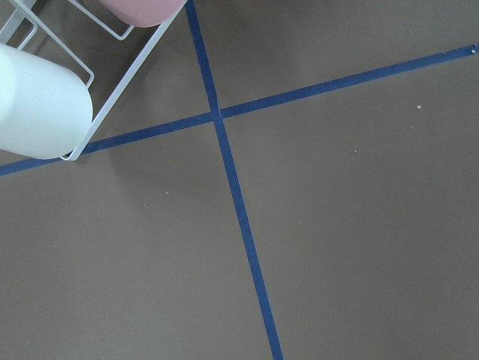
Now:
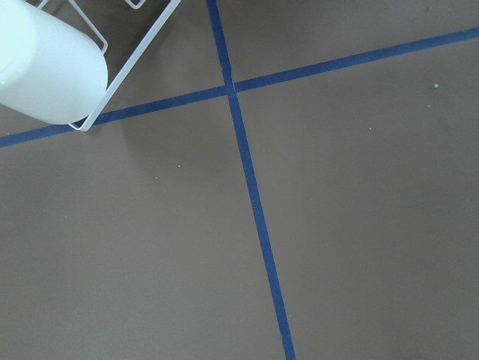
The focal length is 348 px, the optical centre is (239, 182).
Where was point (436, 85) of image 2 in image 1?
[419, 107]
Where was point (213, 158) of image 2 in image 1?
[201, 184]
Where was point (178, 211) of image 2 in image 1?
[167, 237]
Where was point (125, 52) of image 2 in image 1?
[112, 82]
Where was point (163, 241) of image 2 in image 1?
[153, 268]
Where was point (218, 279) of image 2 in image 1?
[210, 305]
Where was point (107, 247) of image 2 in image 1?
[97, 275]
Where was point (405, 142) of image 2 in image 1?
[390, 163]
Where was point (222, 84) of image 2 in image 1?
[208, 111]
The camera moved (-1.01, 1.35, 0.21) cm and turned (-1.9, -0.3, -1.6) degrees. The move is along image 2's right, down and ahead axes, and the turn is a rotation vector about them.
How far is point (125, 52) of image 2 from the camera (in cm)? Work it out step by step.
In image 1: (112, 82)
Lens distortion: small
With the camera's turn undone = (112, 82) rotated by (1.9, 0.3, 1.6) degrees = (116, 66)
Shift in y = 66 - 52 = 14 px
Pixels from centre = 66 - 182 = -116 px
Depth = (focal length · move down - pixels from centre · move ahead) / shift = (348 · 1.35 - (-116) · 0.21) / 14 = (469.8 - (-24.36)) / 14 = 494.16 / 14 = 35.3 cm
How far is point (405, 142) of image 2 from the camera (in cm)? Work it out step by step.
In image 1: (390, 163)
Lens distortion: small
With the camera's turn undone = (390, 163) rotated by (1.9, 0.3, 1.6) degrees = (393, 156)
Shift in y = 156 - 142 = 14 px
Pixels from centre = 156 - 182 = -26 px
Depth = (focal length · move down - pixels from centre · move ahead) / shift = (348 · 1.35 - (-26) · 0.21) / 14 = (469.8 - (-5.46)) / 14 = 475.26 / 14 = 33.9 cm
